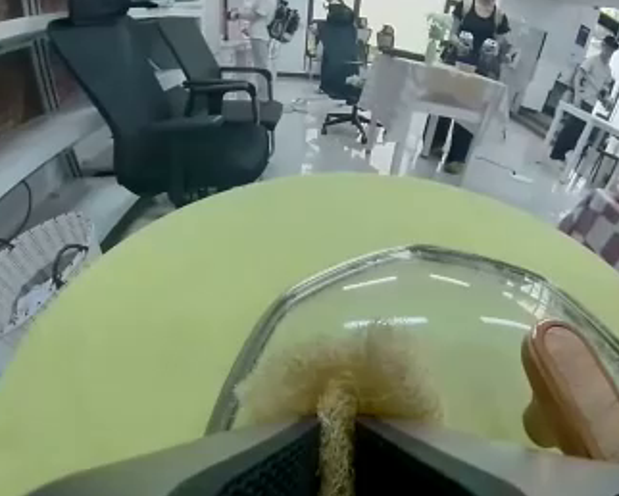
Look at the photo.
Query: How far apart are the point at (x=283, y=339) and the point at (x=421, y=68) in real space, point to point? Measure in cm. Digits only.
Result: 162.4
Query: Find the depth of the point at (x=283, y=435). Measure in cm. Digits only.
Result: 8.1
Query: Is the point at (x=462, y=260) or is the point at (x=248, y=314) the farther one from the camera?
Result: point at (x=462, y=260)
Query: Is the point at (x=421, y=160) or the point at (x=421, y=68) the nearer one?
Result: point at (x=421, y=68)
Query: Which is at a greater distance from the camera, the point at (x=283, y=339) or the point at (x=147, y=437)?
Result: point at (x=283, y=339)
